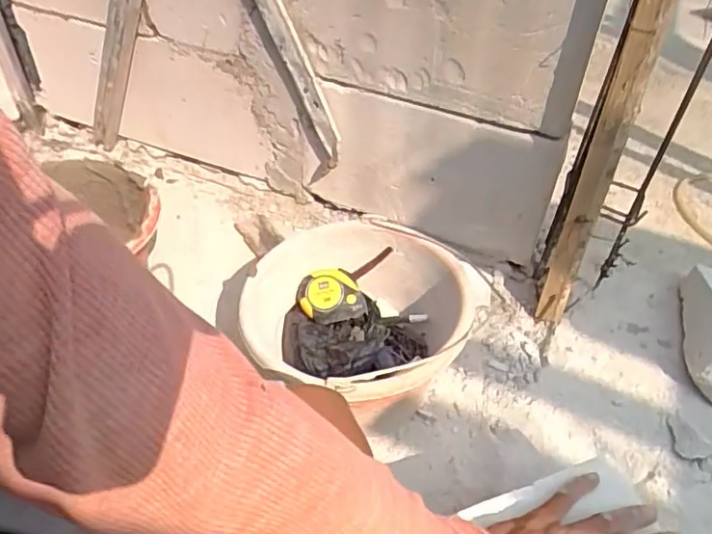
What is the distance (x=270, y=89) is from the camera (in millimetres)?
818

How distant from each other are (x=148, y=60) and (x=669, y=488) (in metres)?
0.880

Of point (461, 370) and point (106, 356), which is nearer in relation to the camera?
point (106, 356)

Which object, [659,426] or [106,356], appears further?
[659,426]

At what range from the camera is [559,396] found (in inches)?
26.92

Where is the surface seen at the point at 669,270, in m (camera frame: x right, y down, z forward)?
(0.451, 0.005, 0.827)

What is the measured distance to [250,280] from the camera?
25.38 inches

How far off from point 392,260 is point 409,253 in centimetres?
2.5

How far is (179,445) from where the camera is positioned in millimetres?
221

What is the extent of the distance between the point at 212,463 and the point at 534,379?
54.7cm

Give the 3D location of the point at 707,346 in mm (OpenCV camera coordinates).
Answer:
(412, 93, 670)

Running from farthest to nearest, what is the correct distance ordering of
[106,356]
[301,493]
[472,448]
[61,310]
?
[472,448] > [301,493] > [106,356] > [61,310]

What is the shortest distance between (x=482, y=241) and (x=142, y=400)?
660mm

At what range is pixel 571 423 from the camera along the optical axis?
655 mm

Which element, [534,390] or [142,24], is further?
[142,24]

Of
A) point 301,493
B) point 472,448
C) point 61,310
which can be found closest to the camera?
point 61,310

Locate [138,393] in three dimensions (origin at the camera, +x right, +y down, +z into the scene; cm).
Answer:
(-7.7, 4.5, 21.3)

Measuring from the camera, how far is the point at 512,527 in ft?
1.487

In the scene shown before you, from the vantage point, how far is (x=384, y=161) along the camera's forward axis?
32.34 inches

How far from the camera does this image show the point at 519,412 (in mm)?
673

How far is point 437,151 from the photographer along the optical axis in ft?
2.516

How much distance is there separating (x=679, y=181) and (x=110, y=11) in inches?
36.70

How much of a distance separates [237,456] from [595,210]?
53.4 cm
